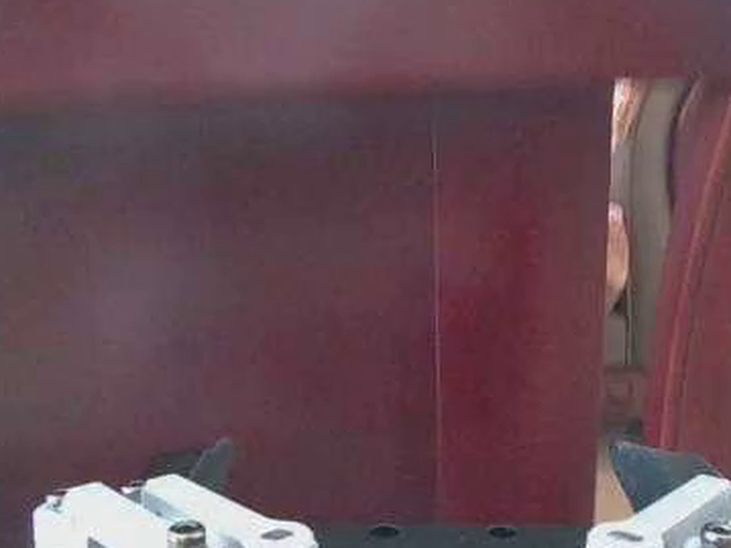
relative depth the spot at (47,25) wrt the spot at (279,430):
-519 mm
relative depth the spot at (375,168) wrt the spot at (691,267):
362 mm
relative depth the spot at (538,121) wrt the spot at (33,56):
431 mm
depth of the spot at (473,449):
895 mm
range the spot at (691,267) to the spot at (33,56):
368 mm
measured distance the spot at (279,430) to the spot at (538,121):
435 mm
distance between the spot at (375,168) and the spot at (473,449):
335 mm
